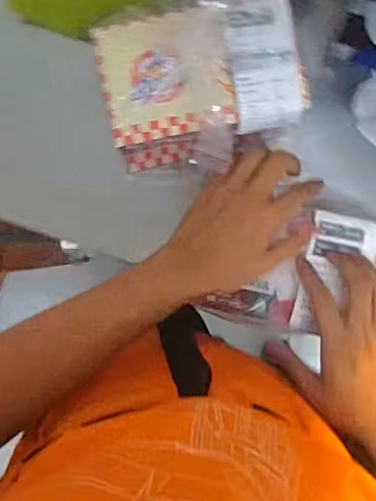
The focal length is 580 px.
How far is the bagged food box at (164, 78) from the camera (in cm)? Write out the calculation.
Edge pixels: (153, 13), (180, 165)
True span ~ 14.0 cm
Apparent span = sqrt((180 - 153)**2 + (165 - 13)**2) = 154 px
Depth = focal length * true span / apparent span = 580 * 14.0 / 154 = 52.7 cm
